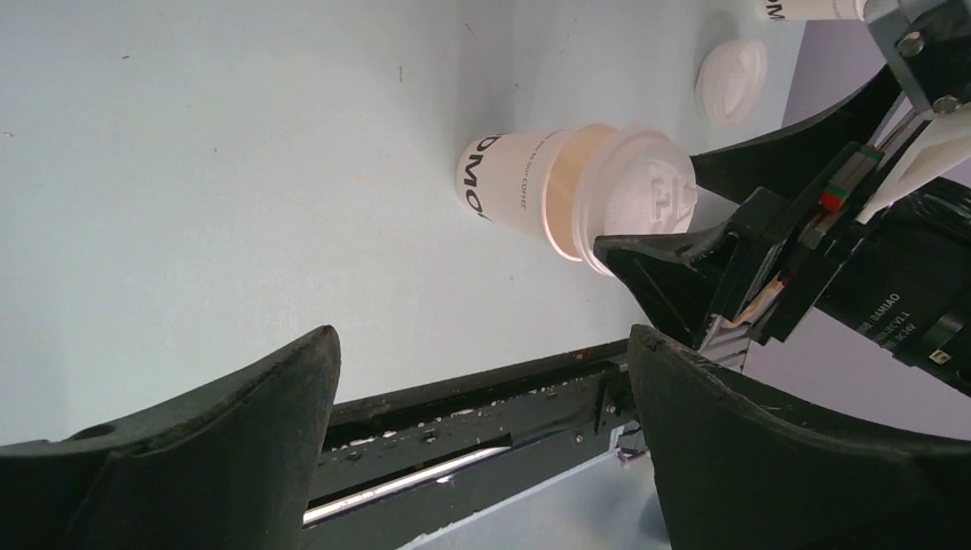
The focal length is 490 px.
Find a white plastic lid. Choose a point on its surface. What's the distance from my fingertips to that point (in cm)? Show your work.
Where the fingertips would meet: pixel (482, 335), depth ≈ 14.9 cm
White plastic lid: pixel (733, 71), depth ≈ 54.1 cm
Forward = object depth − fingertip depth = 54.1 − 14.9 = 39.2 cm
Right of the fingertips ≈ 27.4 cm
Down from the fingertips ≈ -24.5 cm
Straight-line distance = √(forward² + right² + down²) = √(39.2² + 27.4² + (-24.5)²) = 53.7 cm
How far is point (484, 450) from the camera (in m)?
0.479
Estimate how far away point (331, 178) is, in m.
0.319
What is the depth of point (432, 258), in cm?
38.6
